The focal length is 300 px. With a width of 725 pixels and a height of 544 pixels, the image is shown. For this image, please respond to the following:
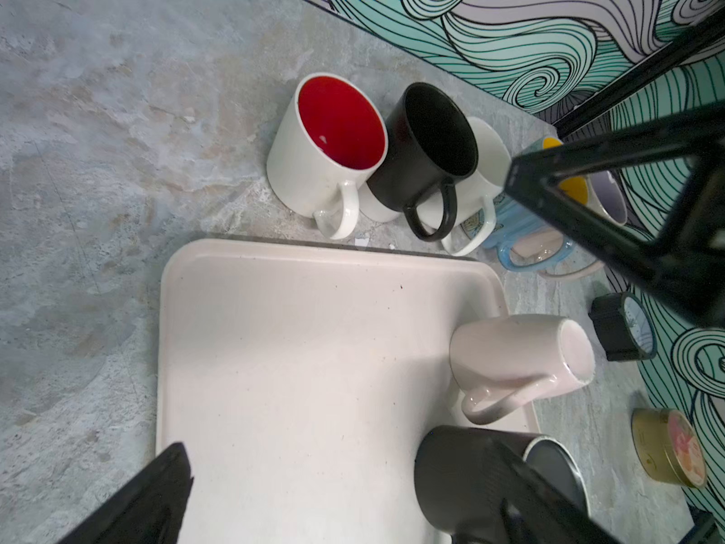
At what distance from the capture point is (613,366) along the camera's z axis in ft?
1.75

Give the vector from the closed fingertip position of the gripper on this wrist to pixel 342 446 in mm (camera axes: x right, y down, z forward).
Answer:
(-8, 78, 150)

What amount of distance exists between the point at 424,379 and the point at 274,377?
15.4cm

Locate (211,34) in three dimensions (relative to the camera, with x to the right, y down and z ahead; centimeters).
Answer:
(-15.2, -22.1, 29.6)

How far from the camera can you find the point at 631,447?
0.49 m

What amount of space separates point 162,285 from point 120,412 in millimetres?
77

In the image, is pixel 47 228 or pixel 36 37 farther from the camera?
pixel 36 37

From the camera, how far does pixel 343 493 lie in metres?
0.23

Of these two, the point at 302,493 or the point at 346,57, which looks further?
the point at 346,57

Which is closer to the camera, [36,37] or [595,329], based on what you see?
[36,37]

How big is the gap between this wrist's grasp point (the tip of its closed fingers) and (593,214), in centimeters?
12.8

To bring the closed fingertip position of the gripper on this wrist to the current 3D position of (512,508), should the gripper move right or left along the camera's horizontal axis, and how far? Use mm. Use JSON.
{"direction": "right", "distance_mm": 47}

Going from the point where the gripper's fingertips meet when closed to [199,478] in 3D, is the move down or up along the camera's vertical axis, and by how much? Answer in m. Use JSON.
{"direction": "down", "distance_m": 0.071}

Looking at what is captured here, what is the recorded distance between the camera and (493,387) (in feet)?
0.97

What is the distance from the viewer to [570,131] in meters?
0.75

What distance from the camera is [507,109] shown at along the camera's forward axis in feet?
2.03

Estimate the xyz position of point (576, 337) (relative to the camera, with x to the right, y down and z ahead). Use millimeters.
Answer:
(182, 53, 281)

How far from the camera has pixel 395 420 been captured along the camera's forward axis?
27.7cm

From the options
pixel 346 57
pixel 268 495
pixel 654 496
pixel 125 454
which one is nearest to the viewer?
pixel 125 454

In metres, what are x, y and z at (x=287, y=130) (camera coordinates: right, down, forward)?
(-0.058, -0.100, 0.230)

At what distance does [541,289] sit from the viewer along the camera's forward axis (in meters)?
0.49

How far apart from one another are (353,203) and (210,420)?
17.9cm

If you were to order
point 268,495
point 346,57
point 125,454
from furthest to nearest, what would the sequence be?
point 346,57
point 268,495
point 125,454

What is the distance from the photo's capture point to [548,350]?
268mm

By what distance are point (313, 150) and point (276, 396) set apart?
0.17m
